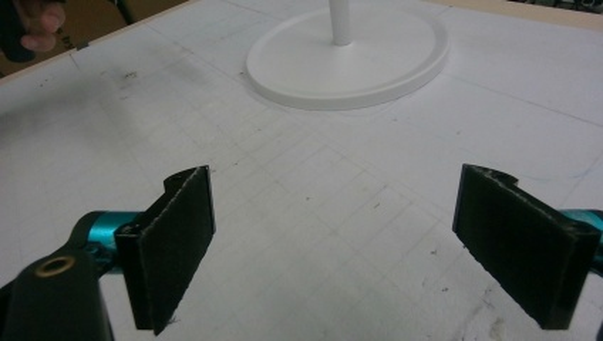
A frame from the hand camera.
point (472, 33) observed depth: 31cm
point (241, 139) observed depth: 26cm
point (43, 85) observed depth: 41cm
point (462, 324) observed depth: 14cm
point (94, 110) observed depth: 34cm
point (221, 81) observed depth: 33cm
